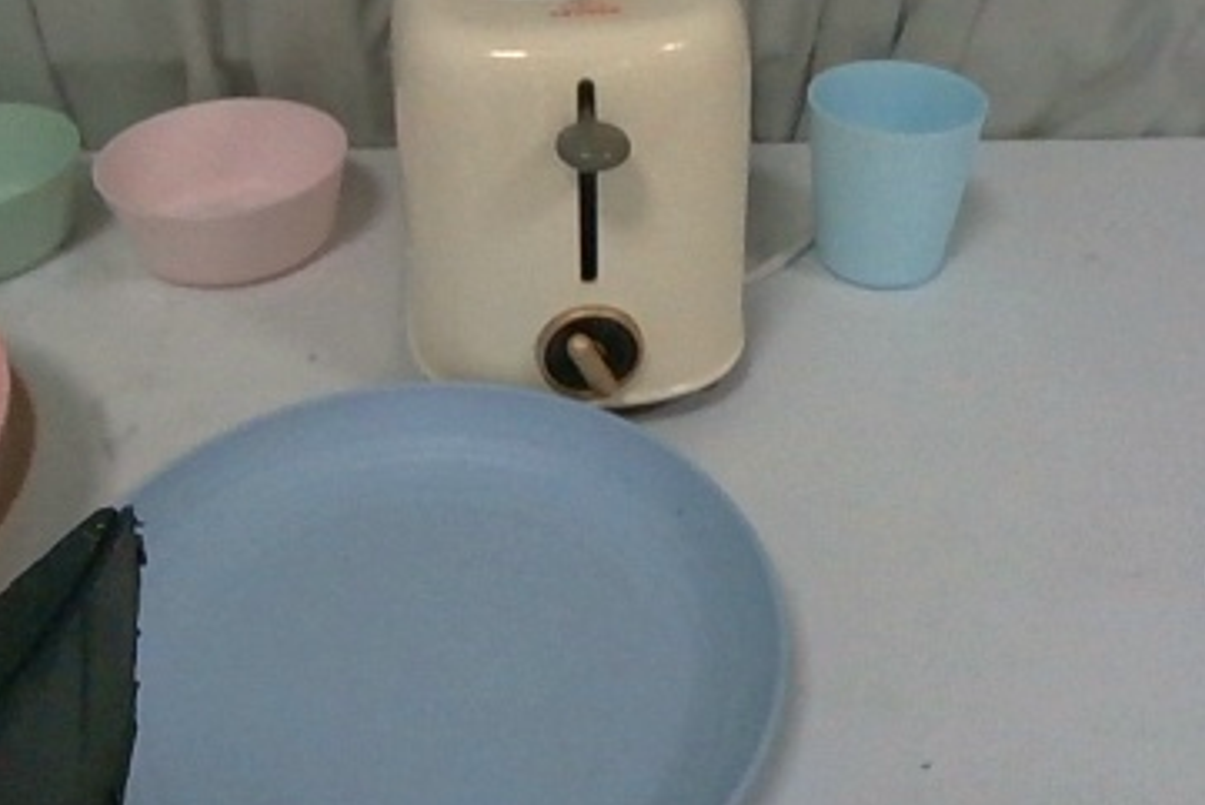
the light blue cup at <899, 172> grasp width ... 6.6 cm.
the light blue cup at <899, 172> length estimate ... 10.5 cm.
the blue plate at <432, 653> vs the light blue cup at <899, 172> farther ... The light blue cup.
